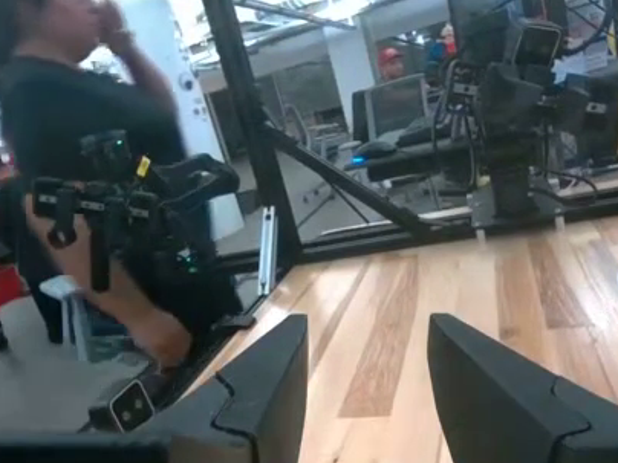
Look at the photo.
**Question:** What's the range from the camera to the spot at pixel (499,280)? A rough figure will do.
**Answer:** 0.57 m, roughly.

**Question:** Which is nearest the camera out of the spot at pixel (337,295) and the spot at pixel (352,26)?
**Answer:** It looks like the spot at pixel (337,295) is nearer.

**Question:** How far into the scene is the spot at pixel (357,72), counting from the camera? A rough figure will do.
**Answer:** 4.45 m, roughly.

**Question:** In the actual world, the spot at pixel (361,373) is how far from the spot at pixel (352,26)? A rough figure will do.
**Answer:** That's roughly 4.38 m.

**Question:** Figure out whether the spot at pixel (201,100) or the spot at pixel (257,362) is nearer the camera.
**Answer:** The spot at pixel (257,362) is nearer the lens.

**Question:** In this picture, how far from the camera is the spot at pixel (361,373)? A rough figure will do.
**Answer:** About 0.47 m from the camera.

**Question:** Distance, the spot at pixel (499,280) to the spot at pixel (337,295)? A rough figure will do.
**Answer:** I get 0.21 m.

